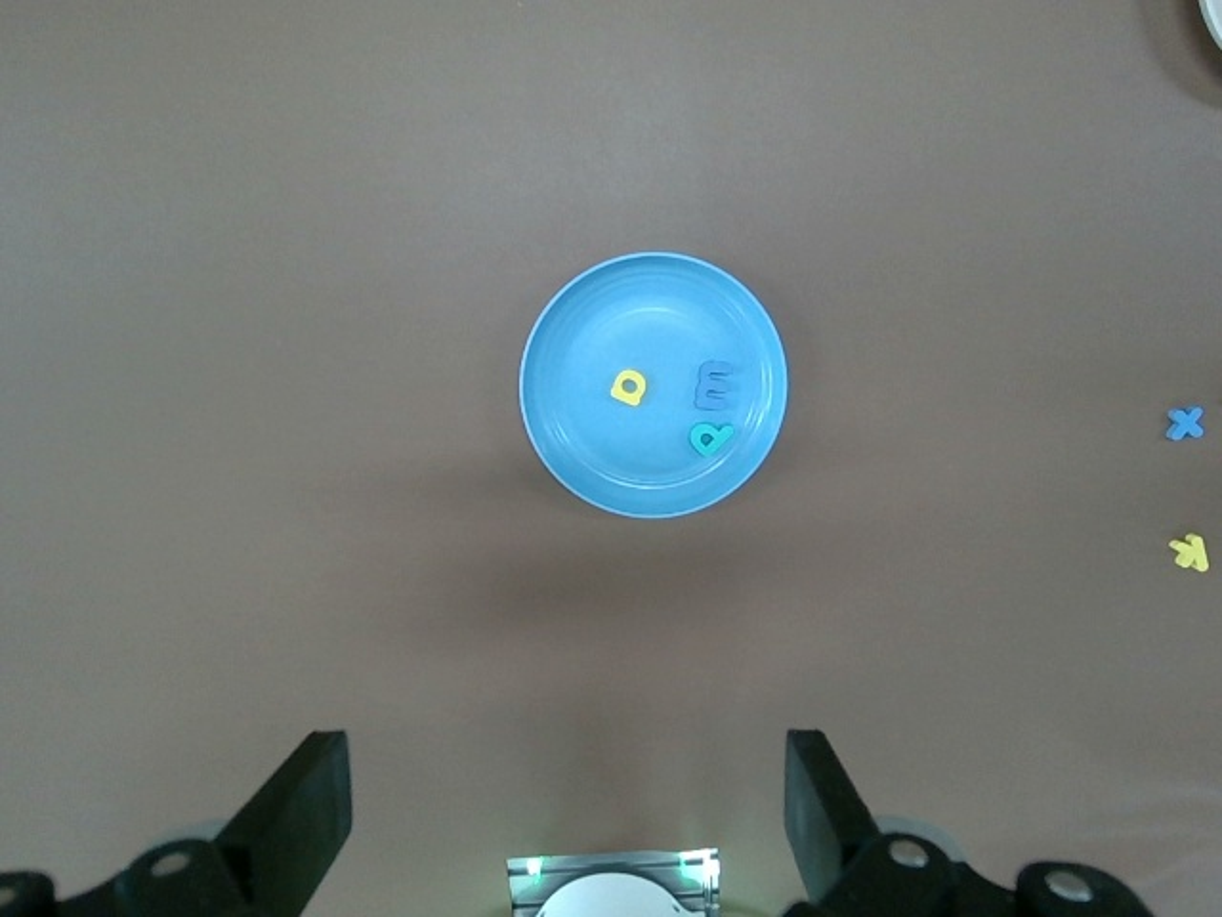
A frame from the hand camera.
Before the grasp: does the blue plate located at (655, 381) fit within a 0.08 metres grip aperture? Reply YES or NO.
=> NO
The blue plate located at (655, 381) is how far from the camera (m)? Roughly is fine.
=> The depth is 0.56 metres.
